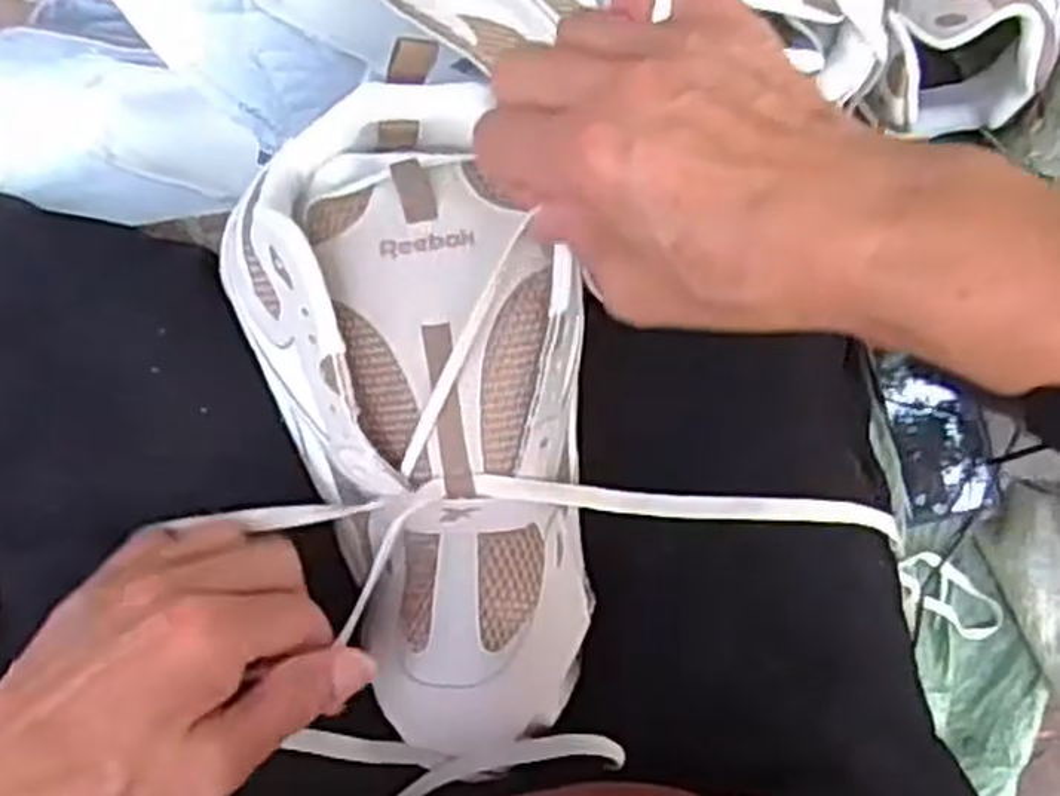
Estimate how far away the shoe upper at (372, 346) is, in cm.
40.1
